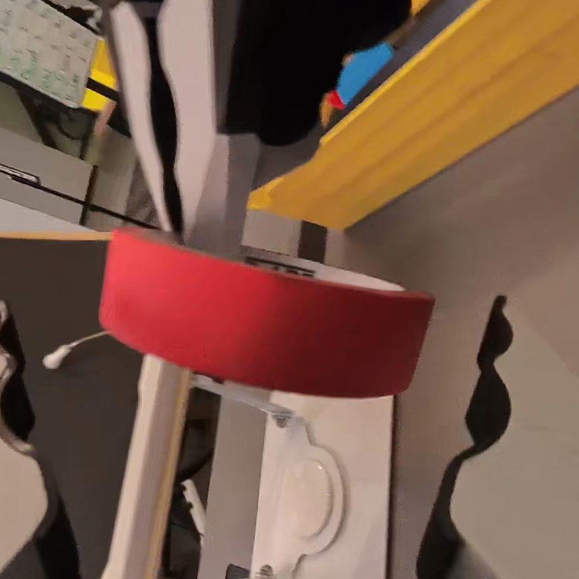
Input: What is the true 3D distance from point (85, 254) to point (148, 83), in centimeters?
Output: It's about 22.6 cm.
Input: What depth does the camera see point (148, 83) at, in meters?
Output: 0.169 m, roughly.
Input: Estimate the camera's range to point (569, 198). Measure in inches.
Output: Roughly 12.3 in from the viewpoint.
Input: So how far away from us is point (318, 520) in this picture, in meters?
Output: It's roughly 0.380 m from the lens.
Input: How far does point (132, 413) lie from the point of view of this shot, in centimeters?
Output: Close to 30.7 cm.
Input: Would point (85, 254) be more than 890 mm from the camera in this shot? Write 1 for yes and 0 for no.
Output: 0
